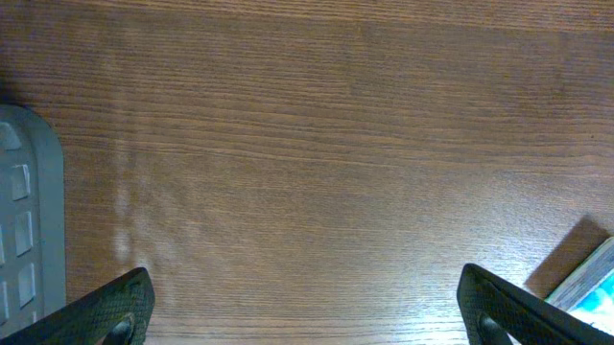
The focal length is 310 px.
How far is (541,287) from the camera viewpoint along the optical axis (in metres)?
0.26

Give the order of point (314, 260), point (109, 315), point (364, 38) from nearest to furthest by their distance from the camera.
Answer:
point (109, 315), point (364, 38), point (314, 260)

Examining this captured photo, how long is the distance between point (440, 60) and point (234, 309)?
0.846ft

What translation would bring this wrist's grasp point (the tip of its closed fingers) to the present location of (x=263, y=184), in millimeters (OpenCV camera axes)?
(-34, -25, 149)

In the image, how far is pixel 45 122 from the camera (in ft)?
0.77

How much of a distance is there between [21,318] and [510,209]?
35.9 cm

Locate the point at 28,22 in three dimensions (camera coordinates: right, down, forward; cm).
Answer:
(-20.1, -10.8, 22.2)

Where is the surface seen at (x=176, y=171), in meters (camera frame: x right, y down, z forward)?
(-0.103, -0.002, 0.243)

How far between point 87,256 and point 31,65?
15.3 centimetres

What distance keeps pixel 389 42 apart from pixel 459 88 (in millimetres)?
62

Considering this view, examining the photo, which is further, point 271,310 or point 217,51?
point 271,310

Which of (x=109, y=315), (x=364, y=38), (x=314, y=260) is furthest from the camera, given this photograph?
(x=314, y=260)

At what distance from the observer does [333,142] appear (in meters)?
0.24

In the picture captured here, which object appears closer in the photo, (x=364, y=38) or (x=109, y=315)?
(x=109, y=315)

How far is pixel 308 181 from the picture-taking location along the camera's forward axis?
24.4cm

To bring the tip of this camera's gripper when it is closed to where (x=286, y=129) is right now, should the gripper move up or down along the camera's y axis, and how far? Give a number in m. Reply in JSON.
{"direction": "up", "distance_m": 0.066}

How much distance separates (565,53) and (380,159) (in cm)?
15.4

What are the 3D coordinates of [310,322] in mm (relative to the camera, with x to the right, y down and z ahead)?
(2, 129, 268)

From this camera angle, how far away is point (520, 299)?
7.0 centimetres

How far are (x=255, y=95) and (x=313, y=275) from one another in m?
0.15

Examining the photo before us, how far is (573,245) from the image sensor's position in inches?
9.95

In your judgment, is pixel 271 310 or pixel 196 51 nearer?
pixel 196 51

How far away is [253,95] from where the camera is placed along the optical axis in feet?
0.76

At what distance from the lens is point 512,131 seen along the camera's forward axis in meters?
0.24

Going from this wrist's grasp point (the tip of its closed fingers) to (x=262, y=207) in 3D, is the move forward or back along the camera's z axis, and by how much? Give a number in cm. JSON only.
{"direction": "forward", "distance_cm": 15.3}

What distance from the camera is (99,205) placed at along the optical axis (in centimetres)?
24.8

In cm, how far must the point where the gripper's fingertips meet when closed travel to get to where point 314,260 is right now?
16.6
